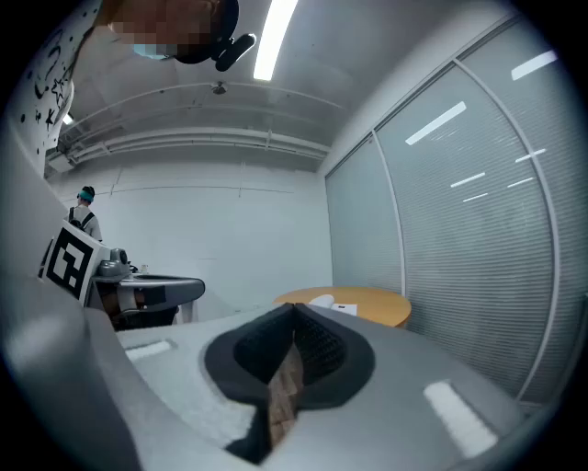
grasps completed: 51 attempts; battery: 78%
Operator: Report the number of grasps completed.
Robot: 51 attempts
Operator: Distance from camera: which is greater, the point at (272, 198) or the table seen at (368, 302)?
Robot: the point at (272, 198)
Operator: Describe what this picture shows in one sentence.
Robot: A wide-angle view from a gripper shows a white-walled room with people, tables, a black-and-white marker and glass panels with blinds.
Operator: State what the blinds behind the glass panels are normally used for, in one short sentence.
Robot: They are used to block light and give privacy.
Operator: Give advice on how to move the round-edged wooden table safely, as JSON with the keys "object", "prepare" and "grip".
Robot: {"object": "wooden table", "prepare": "clear the items off the top first", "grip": "hold opposite sides and lift it level"}
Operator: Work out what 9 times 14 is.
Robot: 126
